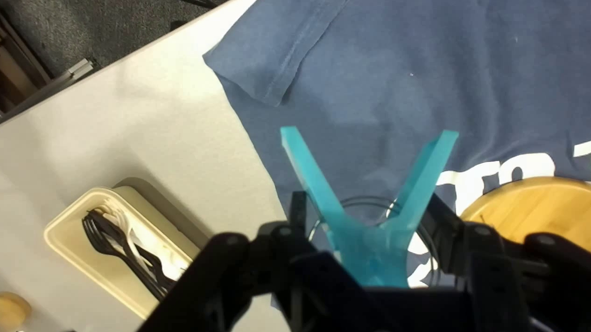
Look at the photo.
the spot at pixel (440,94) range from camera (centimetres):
32
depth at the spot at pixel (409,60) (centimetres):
31
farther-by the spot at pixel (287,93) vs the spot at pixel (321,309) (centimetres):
25
